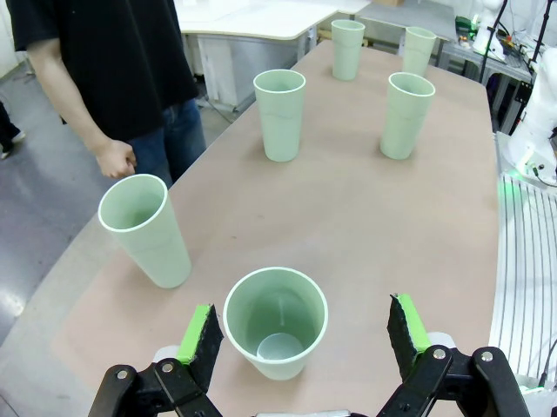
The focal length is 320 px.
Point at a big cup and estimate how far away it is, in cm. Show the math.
Location: (277, 143)
Opposite edges: (279, 69), (279, 162)
Span in the image = 162 - 69 = 93 px
True span ≈ 17.6 cm
Depth = focal length · true span / span in the image = 320 · 17.6 / 93 = 60.6 cm
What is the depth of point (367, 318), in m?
0.408
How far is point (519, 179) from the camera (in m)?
0.760
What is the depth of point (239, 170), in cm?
59.6
